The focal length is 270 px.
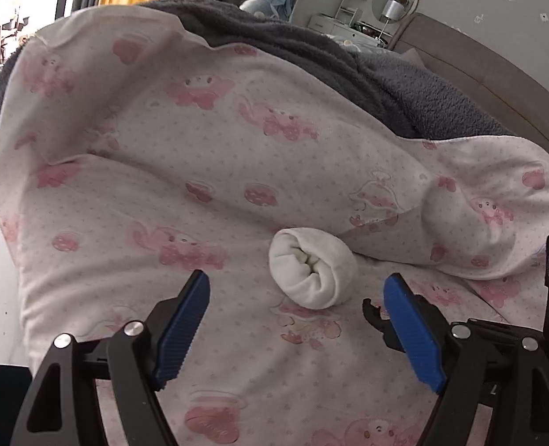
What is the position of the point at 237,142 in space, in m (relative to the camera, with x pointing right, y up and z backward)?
(-0.034, 0.070, -0.230)

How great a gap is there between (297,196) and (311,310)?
3.85 inches

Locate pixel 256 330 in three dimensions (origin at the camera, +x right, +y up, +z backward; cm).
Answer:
(-1.3, -7.2, -17.3)

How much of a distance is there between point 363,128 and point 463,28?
206.7cm

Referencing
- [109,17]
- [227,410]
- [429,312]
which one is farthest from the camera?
[109,17]

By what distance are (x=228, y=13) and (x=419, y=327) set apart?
354 millimetres

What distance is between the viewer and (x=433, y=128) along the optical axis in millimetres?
282

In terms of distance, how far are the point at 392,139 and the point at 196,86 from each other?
0.23 metres

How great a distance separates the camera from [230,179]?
0.23 m

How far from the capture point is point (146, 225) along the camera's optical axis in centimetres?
20.5

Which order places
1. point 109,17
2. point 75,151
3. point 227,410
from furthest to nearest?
1. point 75,151
2. point 109,17
3. point 227,410

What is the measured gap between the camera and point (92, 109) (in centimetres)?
20.1

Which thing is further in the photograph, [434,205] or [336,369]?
[434,205]

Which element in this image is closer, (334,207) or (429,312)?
(429,312)

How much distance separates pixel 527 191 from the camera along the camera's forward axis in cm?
20.1

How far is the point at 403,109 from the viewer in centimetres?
31.5

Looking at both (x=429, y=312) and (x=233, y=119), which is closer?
(x=429, y=312)

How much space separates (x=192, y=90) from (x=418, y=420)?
347 mm

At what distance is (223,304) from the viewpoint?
179 mm

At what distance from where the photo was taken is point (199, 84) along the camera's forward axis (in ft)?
0.78

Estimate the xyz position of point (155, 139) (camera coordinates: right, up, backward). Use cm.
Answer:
(-11.1, 7.4, -22.5)

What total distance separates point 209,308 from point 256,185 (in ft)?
0.37

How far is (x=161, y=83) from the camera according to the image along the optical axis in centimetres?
23.0
